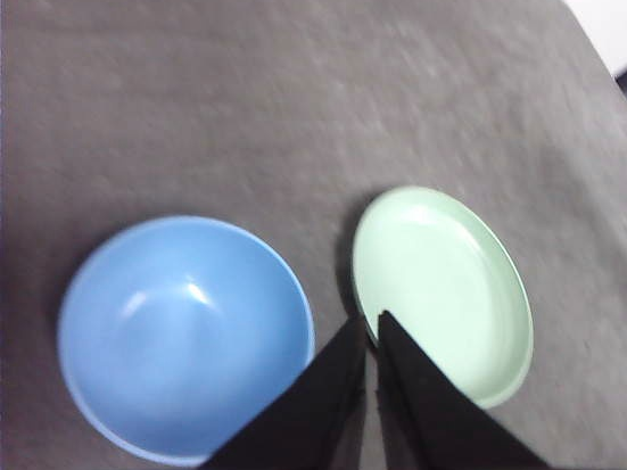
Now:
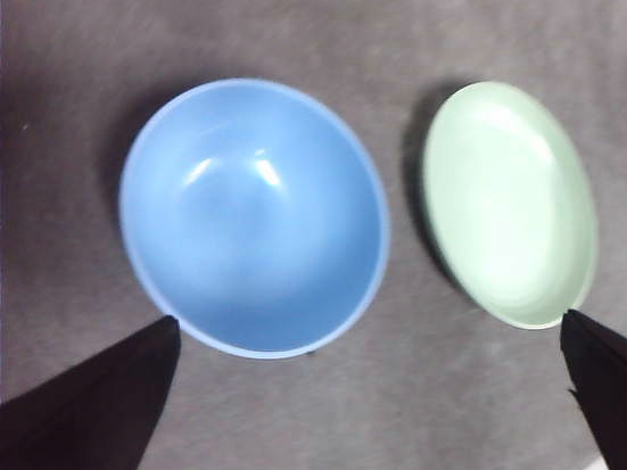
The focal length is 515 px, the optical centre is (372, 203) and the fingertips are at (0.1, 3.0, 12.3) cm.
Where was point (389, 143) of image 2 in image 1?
[322, 254]
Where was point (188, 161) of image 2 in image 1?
[123, 297]
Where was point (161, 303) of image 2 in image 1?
[104, 430]
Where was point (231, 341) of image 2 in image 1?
[174, 454]
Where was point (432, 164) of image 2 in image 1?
[360, 267]
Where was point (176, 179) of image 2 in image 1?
[113, 315]
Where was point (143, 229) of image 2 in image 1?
[82, 364]
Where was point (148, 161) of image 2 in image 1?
[84, 303]
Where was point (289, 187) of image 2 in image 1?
[220, 306]
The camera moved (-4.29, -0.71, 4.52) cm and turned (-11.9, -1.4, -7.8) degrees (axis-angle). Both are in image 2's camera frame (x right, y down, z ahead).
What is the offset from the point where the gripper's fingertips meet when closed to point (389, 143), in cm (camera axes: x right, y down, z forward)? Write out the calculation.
Same point in image 1: (322, 254)
Lens distortion: small
Without the rotation = (322, 254) rotated by (11.9, 1.4, 7.8) degrees = (335, 141)
Parallax in x = 335 - 389 = -54 px
Pixels from centre = 335 - 372 = -37 px
Depth = (focal length * move right - pixels from centre * move ahead) / parallax = (515 * (-4.29) - (-37) * 4.52) / (-54) = (-2209.35 - (-167.24)) / (-54) = -2042.11 / (-54) = 37.8 cm
Right of the camera = (x - centre x) * depth / focal length = (389 - 372) * 37.8 / 515 = 1.2 cm
Down from the camera = (y - centre y) * depth / focal length = (143 - 203) * 37.8 / 515 = -4.4 cm
Offset = (right, down, depth) - fingertips = (1.2, -4.4, 37.8) - (0.1, 3.0, 12.3) = (1.1, -7.4, 25.5) cm
Would closing now pinch that exact spot? no
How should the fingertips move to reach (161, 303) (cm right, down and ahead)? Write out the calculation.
Same point in image 1: (104, 430)
Lens distortion: small
Without the rotation = (104, 430) rotated by (11.9, 1.4, 7.8) degrees = (115, 276)
Parallax in x = 115 - 161 = -46 px
Pixels from centre = 115 - 372 = -257 px
Depth = (focal length * move right - pixels from centre * move ahead) / parallax = (515 * (-4.29) - (-257) * 4.52) / (-46) = (-2209.35 - (-1161.64)) / (-46) = -1047.71 / (-46) = 22.8 cm
Right of the camera = (x - centre x) * depth / focal length = (161 - 372) * 22.8 / 515 = -9.3 cm
Down from the camera = (y - centre y) * depth / focal length = (303 - 203) * 22.8 / 515 = 4.4 cm
Offset = (right, down, depth) - fingertips = (-9.3, 4.4, 22.8) - (0.1, 3.0, 12.3) = (-9.4, 1.4, 10.5) cm
Would closing now pinch that exact spot? no
